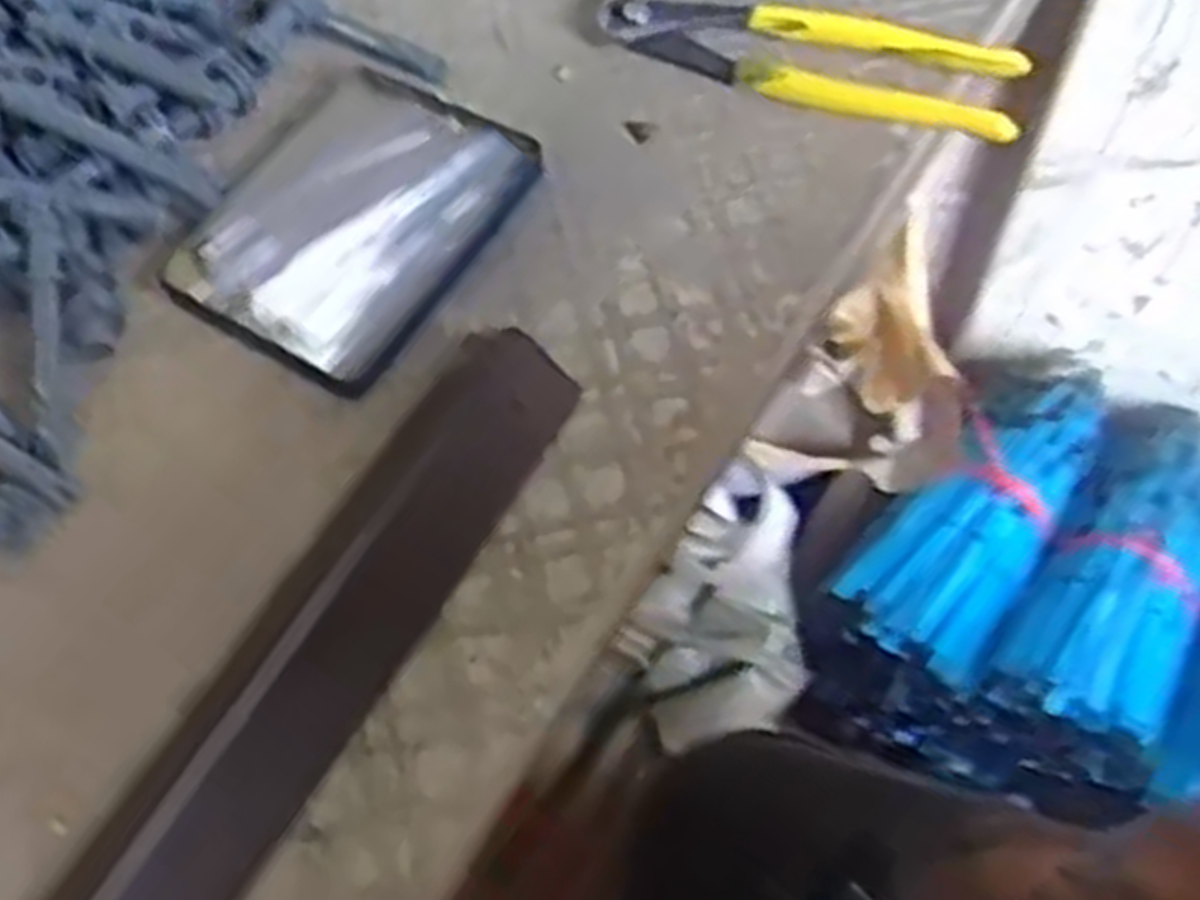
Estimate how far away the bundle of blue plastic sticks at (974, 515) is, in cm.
108.1
